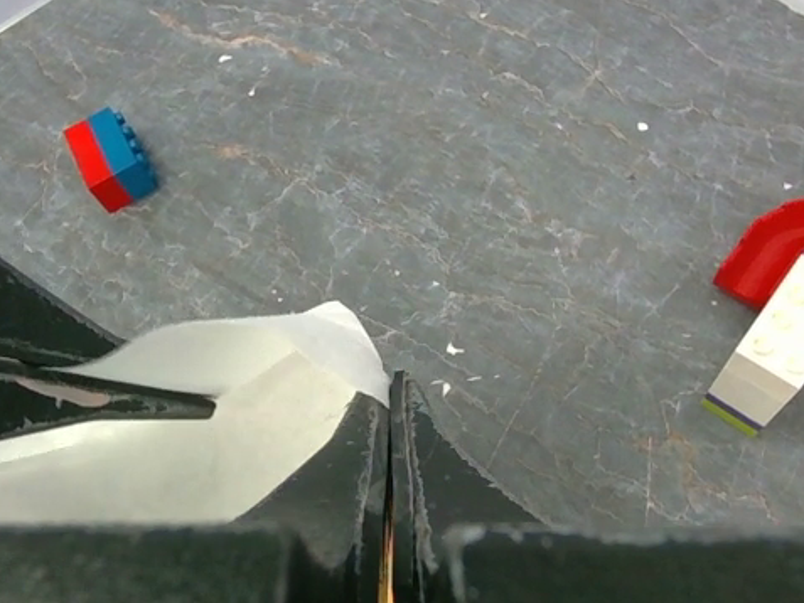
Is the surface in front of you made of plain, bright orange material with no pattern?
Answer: No, it's grey with a marbled, veined pattern.
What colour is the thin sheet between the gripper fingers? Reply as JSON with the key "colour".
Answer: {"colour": "white"}
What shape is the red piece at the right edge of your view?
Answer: It has a curved, rounded shape.
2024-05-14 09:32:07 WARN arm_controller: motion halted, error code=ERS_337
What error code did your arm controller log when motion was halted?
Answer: The logged error code was ERS_337.
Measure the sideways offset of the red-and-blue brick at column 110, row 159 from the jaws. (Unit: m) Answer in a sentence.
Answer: Centering the tool tip on the red-and-blue brick at column 110, row 159 calls for a sideways translation of 0.200 m left.
